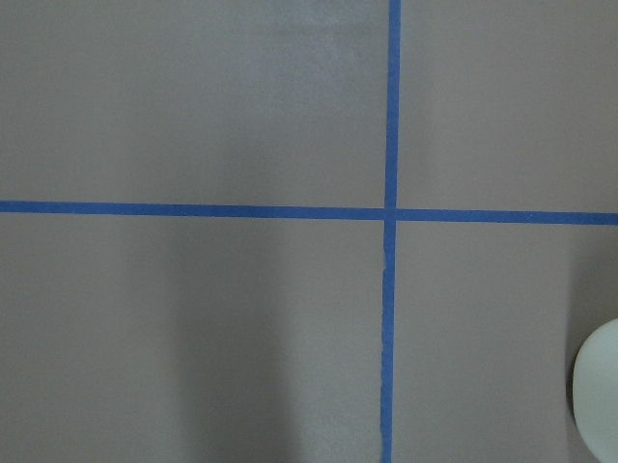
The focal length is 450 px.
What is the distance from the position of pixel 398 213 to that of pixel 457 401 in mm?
164

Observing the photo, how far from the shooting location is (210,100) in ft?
1.24

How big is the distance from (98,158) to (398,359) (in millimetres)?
305

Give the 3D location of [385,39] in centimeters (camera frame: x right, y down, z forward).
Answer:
(6.4, -16.2, 37.8)

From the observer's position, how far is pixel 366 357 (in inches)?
14.67

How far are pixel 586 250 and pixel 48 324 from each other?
45.6 cm

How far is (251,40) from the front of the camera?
38.0cm

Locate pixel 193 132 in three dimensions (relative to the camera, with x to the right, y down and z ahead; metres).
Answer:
(-0.099, -0.083, 0.379)

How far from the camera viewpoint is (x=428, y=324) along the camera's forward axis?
14.67 inches

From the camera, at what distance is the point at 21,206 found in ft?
1.24

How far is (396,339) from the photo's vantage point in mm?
373

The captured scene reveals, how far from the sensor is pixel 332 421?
37.2 cm

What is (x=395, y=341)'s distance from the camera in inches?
14.67

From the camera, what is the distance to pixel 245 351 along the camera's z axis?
37.4 centimetres

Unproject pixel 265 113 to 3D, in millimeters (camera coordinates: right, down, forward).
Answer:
(-38, -99, 378)

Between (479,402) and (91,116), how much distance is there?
407 millimetres

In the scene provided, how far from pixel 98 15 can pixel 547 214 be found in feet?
1.37

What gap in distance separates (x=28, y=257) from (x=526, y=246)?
420 mm
